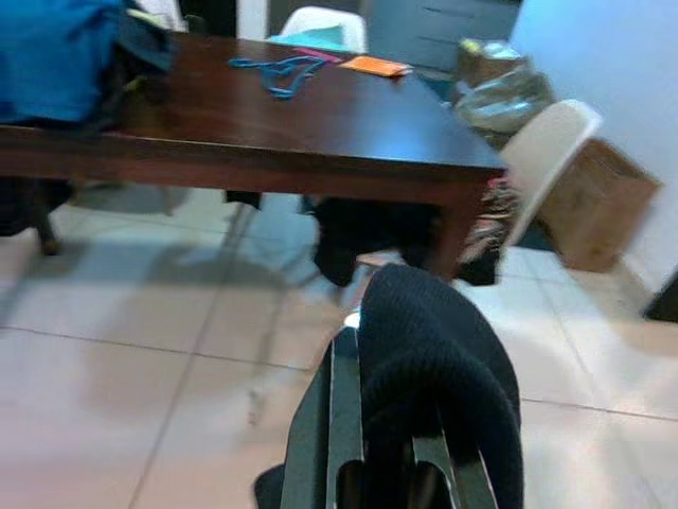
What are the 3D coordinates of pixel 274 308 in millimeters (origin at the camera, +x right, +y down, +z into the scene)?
(-201, 153, 1279)

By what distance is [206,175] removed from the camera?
570 mm

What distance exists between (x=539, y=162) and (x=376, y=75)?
1.291 ft

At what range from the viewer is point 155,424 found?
0.951m

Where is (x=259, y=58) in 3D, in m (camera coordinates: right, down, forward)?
(-0.184, -0.425, 0.943)

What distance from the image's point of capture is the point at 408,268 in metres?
0.124

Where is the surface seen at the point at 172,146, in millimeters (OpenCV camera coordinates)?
(-213, -135, 540)

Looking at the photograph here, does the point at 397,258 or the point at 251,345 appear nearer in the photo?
the point at 397,258

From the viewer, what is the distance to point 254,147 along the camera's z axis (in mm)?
556

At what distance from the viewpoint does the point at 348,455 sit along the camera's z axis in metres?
0.067

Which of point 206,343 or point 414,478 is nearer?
point 414,478

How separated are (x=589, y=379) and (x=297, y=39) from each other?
130.9 cm

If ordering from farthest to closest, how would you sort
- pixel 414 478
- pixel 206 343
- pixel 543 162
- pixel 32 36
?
pixel 206 343 → pixel 543 162 → pixel 32 36 → pixel 414 478

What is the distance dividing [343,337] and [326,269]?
2.706 feet

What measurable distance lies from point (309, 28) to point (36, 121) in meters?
1.120

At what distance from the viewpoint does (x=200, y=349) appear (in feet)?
3.688

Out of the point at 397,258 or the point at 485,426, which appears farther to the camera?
the point at 397,258

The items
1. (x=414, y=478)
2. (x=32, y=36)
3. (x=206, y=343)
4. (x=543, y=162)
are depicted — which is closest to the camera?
(x=414, y=478)

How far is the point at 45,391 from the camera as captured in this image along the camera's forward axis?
3.195 ft

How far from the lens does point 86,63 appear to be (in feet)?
1.603

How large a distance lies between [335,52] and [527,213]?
0.620 metres

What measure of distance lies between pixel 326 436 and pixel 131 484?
38.25 inches

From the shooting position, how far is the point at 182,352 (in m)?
1.111
